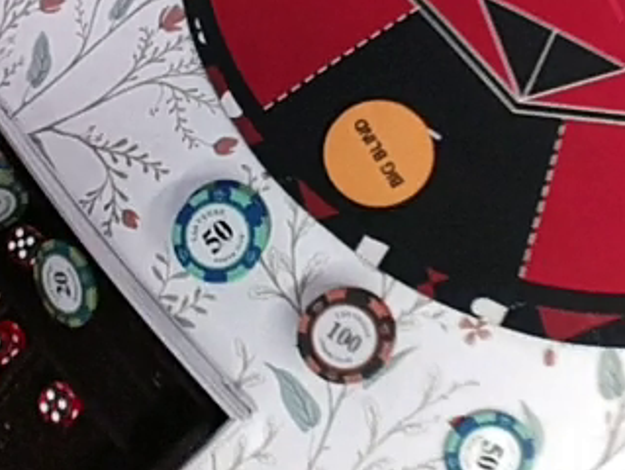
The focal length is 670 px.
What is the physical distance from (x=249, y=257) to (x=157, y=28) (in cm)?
13.1

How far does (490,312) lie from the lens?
283 millimetres

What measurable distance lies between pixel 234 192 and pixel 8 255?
0.118 m

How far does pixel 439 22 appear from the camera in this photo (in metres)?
0.302

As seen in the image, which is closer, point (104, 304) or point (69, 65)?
point (104, 304)

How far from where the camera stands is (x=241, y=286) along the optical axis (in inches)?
11.74

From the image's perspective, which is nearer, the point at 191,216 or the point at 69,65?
the point at 191,216

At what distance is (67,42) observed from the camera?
32.4 cm

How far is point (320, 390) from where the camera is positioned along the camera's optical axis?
0.948 ft

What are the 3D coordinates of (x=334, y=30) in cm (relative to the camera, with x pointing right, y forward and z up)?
(0.9, 30.7, 9.7)

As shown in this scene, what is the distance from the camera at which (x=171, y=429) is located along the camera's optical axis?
270mm

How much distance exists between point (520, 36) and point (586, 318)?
0.448 ft

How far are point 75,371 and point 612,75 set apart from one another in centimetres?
28.5

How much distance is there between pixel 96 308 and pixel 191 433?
0.073 m

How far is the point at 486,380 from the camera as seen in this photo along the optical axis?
28.2 centimetres

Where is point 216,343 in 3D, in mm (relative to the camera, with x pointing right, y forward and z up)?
(-43, 296, -49)

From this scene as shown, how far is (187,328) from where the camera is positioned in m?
0.298

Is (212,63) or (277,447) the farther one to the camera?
(212,63)

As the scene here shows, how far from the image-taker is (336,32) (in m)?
0.307

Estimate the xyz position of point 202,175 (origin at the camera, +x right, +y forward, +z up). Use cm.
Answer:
(-5.1, 30.7, 2.7)

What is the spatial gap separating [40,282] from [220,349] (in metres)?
0.088
